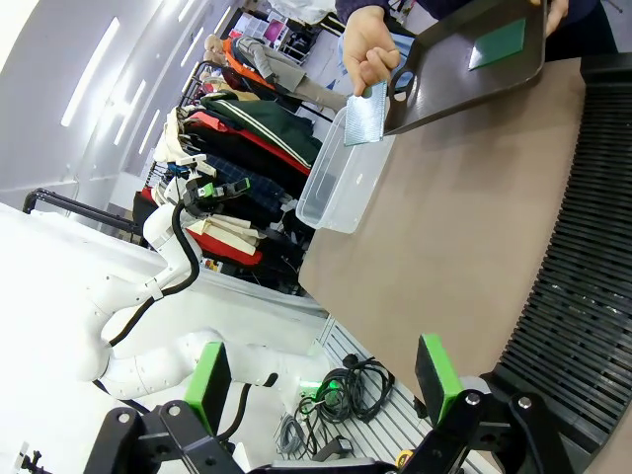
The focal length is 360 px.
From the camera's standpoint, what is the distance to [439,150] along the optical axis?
666 mm

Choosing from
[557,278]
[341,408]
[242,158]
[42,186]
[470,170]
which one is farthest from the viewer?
[42,186]

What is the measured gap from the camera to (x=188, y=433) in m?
0.084

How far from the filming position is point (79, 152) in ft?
10.862

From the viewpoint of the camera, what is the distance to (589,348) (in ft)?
0.931

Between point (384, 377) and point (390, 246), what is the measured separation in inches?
12.38

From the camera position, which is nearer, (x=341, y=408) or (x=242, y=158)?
(x=341, y=408)

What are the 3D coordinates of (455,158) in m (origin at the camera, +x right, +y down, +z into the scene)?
(0.259, -0.162, 0.616)

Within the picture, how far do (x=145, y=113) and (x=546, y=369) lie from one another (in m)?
7.084

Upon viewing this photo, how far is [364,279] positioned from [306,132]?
136.4 centimetres

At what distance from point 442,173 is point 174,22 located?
5756mm

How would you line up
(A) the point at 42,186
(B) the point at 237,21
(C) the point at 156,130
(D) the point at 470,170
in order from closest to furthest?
(D) the point at 470,170 → (A) the point at 42,186 → (C) the point at 156,130 → (B) the point at 237,21

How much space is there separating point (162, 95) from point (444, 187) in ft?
23.091

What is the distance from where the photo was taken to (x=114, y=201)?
5792 millimetres

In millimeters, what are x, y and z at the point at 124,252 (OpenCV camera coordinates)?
(-1147, 41, 1918)

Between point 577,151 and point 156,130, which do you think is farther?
point 156,130

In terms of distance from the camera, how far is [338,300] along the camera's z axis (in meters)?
0.824

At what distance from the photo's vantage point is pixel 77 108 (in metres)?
2.700

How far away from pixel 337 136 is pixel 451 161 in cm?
38.7

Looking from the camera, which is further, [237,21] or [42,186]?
[237,21]

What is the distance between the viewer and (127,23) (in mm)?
2822

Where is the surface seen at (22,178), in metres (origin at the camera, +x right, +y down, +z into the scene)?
(-2.322, -0.530, 2.078)

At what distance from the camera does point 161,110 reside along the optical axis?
20.438ft
